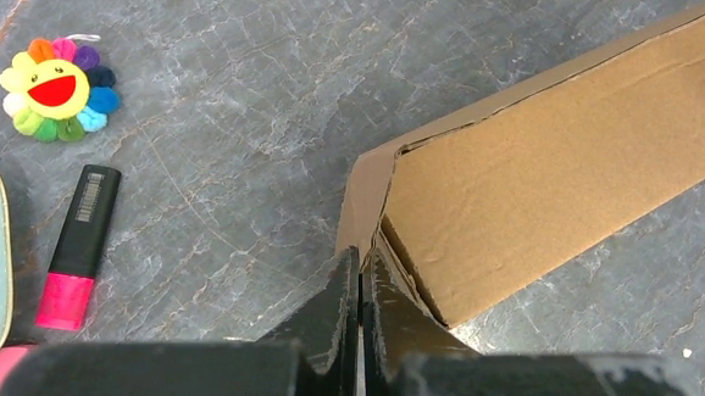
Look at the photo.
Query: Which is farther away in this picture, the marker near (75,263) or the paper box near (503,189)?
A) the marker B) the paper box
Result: A)
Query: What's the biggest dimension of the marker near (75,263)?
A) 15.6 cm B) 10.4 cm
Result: B)
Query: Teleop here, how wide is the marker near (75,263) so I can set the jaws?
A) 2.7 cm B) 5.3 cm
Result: A)
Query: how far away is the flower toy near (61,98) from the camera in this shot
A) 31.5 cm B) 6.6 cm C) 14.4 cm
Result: A)
